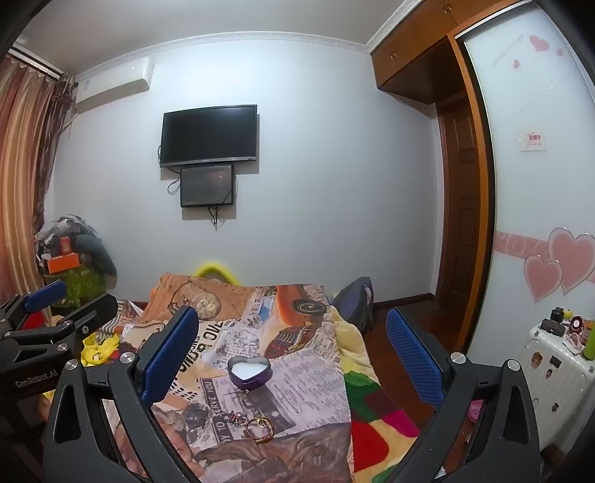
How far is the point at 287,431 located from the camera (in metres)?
0.291

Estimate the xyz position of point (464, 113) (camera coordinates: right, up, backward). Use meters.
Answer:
(1.503, 1.148, -1.301)

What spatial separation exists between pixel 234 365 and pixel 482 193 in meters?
1.236

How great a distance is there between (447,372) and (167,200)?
5.891 feet

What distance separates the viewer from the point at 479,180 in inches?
52.26

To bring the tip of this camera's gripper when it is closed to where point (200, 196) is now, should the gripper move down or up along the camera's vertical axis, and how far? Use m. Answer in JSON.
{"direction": "up", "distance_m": 0.381}

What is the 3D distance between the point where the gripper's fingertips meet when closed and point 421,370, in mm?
78

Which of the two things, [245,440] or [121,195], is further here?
[121,195]

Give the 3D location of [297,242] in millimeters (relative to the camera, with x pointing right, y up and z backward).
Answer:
(53, 24, -1724)

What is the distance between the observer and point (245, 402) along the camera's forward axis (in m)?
0.375

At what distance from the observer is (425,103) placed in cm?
167.1

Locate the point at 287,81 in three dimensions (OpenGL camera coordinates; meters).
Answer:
(-0.020, 1.315, -1.493)

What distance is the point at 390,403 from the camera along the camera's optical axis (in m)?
0.345

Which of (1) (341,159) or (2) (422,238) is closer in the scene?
(1) (341,159)

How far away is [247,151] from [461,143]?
1807 millimetres

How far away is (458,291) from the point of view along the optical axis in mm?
1616

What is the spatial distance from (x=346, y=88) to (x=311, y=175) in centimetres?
86.6

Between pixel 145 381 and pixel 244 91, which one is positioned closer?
pixel 145 381

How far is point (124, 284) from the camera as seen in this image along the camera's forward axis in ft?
5.098

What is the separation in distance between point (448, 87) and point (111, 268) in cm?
317.5

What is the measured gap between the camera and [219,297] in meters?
0.885

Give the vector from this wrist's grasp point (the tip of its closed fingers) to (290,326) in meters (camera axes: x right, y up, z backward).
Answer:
(0.000, -0.249, -0.658)

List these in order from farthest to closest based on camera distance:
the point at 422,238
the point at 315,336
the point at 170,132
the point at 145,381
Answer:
the point at 422,238, the point at 170,132, the point at 315,336, the point at 145,381

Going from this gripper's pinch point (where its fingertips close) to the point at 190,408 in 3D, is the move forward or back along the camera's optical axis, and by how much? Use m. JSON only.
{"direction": "forward", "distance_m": 0.180}

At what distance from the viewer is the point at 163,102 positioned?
136.7 cm

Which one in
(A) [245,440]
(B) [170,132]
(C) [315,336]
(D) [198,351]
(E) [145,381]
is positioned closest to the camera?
(E) [145,381]

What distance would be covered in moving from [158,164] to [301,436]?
1814 mm
